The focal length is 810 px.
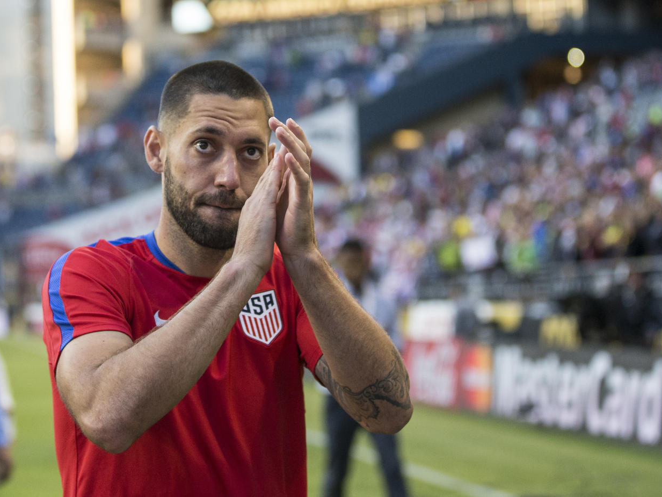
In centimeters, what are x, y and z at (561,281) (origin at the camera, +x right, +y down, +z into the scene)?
(439, 62, 1545)

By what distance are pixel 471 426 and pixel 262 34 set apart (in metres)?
38.6

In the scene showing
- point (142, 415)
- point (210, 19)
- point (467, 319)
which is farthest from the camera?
point (210, 19)

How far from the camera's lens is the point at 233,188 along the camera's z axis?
2.25m

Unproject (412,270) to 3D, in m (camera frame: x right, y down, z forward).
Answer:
(2.10, 0.57, 20.91)

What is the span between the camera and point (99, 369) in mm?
1946

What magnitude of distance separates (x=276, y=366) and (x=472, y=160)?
1052 inches

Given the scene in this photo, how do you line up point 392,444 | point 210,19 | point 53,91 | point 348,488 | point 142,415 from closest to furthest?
point 142,415 < point 392,444 < point 348,488 < point 210,19 < point 53,91

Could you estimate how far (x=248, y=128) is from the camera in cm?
228

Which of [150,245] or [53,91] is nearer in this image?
[150,245]

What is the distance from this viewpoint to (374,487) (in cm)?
847

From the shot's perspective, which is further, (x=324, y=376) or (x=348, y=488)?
(x=348, y=488)

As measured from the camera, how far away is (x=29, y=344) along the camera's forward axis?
2668cm

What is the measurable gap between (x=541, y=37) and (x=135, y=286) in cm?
3572

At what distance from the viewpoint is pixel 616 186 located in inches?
707

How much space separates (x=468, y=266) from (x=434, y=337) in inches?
80.1

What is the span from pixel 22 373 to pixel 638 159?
15349 mm

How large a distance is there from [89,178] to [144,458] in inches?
1489

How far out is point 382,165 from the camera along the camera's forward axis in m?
33.8

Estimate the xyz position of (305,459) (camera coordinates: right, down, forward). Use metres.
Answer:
(-0.08, 0.63, 2.43)

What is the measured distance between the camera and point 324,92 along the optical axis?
125 ft

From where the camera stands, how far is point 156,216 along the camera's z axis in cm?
3250
